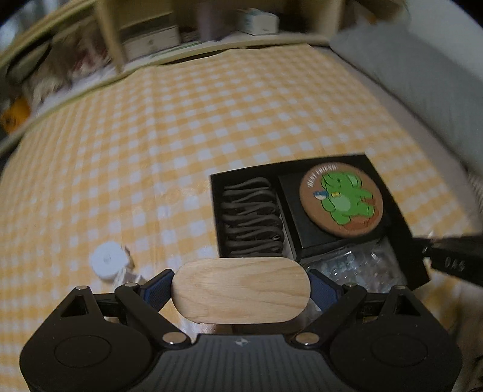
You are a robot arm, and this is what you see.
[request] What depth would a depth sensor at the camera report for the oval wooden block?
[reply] The range from the camera to the oval wooden block is 12.9 centimeters.
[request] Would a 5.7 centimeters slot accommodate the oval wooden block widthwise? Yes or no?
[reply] yes
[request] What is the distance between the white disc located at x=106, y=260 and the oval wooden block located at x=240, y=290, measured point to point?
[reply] As the crow flies, the white disc to the oval wooden block is 20.5 centimeters.
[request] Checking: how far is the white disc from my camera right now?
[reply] From the lens, the white disc is about 24.5 centimeters away.
